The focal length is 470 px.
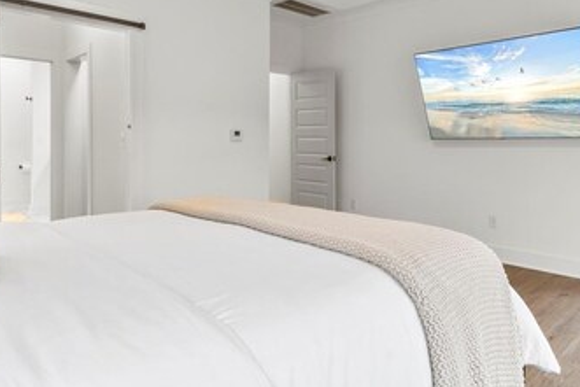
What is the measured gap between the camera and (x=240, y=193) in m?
4.42

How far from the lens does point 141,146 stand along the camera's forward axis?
3.84 m

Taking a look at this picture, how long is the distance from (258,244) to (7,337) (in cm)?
82

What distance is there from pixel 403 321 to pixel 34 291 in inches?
36.4

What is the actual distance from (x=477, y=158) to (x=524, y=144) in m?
0.48

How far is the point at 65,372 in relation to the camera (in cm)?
89

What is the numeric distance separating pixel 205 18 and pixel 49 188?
127 inches

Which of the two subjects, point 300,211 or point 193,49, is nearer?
point 300,211

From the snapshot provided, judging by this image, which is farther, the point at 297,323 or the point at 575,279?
the point at 575,279

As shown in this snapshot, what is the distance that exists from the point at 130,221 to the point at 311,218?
87cm

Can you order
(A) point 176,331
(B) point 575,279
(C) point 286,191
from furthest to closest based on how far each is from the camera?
1. (C) point 286,191
2. (B) point 575,279
3. (A) point 176,331

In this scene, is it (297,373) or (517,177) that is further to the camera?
(517,177)

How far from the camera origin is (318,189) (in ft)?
18.6

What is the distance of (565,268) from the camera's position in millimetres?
3519

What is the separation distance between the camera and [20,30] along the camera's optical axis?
17.9 ft

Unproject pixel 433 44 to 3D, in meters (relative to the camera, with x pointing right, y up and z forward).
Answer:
(1.41, 1.45, 4.25)

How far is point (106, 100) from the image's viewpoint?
177 inches

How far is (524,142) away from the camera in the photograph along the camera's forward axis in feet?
12.1

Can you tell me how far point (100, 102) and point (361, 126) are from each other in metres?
2.60

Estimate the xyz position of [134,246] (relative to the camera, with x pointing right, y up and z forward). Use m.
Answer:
(-0.52, -0.17, 1.81)

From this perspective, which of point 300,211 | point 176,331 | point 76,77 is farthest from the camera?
point 76,77

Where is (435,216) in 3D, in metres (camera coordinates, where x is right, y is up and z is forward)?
(1.47, -0.22, 4.52)

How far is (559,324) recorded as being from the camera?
2665 millimetres
